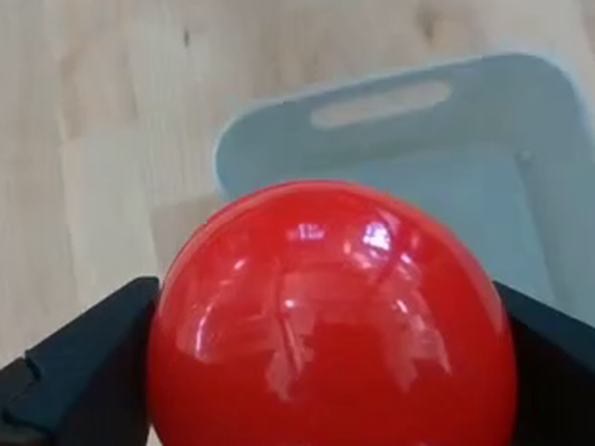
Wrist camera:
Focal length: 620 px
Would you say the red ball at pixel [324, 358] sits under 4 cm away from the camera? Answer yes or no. no
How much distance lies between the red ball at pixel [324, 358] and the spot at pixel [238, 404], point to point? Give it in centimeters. 1.2 cm
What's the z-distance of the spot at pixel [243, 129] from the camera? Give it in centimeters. 24.5 cm
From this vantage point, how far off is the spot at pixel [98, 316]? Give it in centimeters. 8.9 cm
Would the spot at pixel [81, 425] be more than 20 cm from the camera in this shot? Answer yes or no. no
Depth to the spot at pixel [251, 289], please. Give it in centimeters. 7.8 cm
